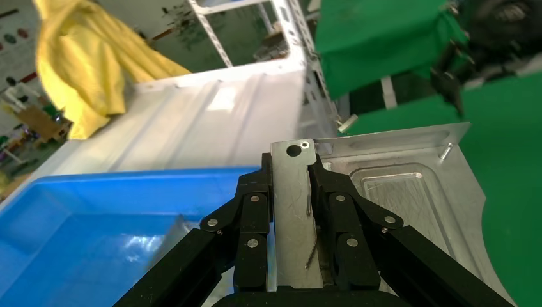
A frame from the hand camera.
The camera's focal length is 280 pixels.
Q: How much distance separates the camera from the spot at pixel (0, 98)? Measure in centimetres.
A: 391.7
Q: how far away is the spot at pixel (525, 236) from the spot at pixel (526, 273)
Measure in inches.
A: 2.5
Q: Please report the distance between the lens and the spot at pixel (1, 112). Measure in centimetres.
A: 395.6
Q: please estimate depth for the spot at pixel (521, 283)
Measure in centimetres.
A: 41.1
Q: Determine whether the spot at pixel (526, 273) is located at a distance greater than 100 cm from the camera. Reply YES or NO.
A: NO
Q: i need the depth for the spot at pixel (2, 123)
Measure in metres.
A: 3.972
